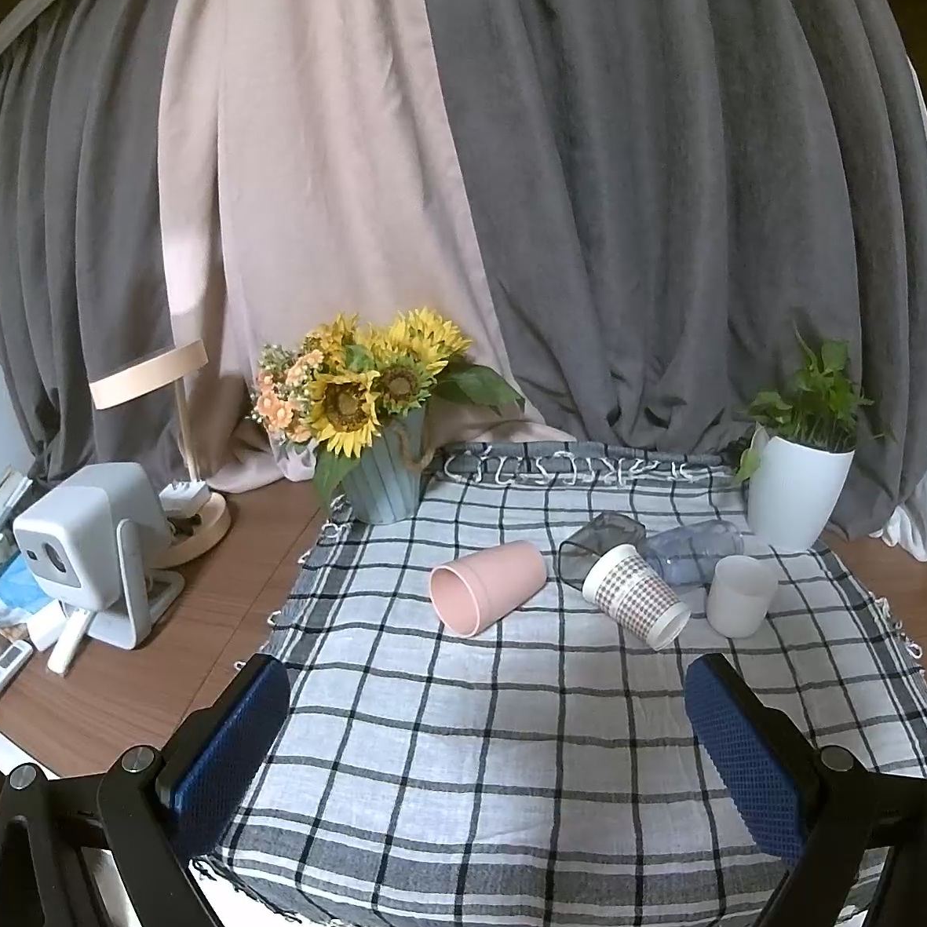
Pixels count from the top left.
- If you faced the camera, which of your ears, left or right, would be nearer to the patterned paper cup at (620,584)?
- left
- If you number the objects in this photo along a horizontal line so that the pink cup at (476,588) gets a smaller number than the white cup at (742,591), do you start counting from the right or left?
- left
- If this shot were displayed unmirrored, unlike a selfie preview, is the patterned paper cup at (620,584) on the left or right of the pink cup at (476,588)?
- right
